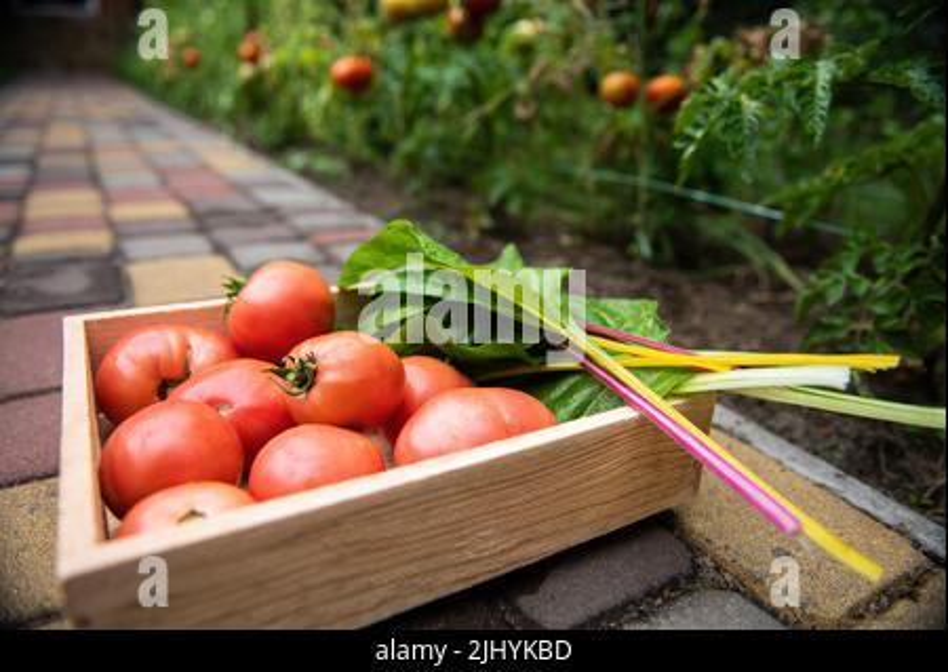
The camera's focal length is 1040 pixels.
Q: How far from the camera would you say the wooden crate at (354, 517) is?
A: About 523 millimeters.
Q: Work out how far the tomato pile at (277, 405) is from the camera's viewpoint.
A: Looks like 631 millimeters.
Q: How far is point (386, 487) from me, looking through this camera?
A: Maybe 527 millimeters.
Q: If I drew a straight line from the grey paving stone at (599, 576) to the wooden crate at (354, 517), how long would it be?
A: Best guess: 171 millimeters.
